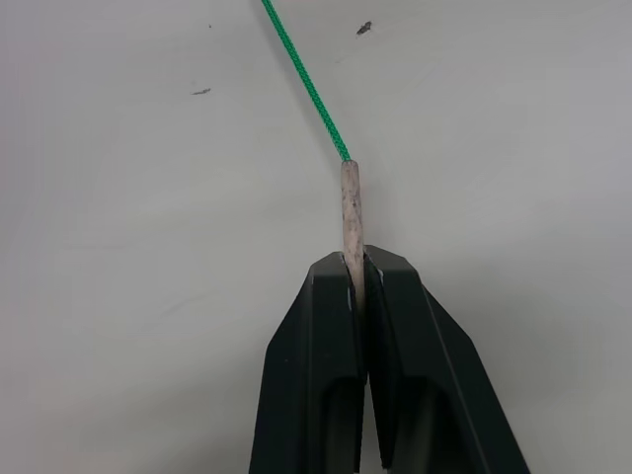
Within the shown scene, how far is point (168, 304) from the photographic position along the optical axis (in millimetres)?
102

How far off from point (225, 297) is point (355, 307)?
4.5cm

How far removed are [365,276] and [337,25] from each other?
9.3 cm

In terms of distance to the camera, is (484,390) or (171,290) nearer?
(484,390)

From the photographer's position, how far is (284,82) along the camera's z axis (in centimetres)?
12.4

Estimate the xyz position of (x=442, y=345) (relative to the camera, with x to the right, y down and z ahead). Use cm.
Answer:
(2.1, 1.8, 6.3)

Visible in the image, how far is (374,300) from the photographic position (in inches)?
2.94

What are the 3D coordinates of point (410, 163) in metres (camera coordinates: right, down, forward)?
(0.027, -0.020, 0.111)

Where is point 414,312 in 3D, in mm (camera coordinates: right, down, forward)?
(17, 14, 67)

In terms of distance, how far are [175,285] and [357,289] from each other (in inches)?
2.01

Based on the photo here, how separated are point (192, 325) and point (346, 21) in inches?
4.33

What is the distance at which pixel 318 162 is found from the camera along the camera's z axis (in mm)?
113

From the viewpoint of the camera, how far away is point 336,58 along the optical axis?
125 millimetres

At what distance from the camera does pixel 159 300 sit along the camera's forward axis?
0.336 ft

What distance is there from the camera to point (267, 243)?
0.106 metres

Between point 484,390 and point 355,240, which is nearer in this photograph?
point 484,390

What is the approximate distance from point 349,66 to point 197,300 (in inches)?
3.39

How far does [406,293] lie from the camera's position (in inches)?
2.77

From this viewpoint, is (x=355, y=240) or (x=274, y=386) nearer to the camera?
(x=274, y=386)

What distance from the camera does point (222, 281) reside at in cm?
10.3

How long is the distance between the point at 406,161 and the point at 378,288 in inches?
2.00
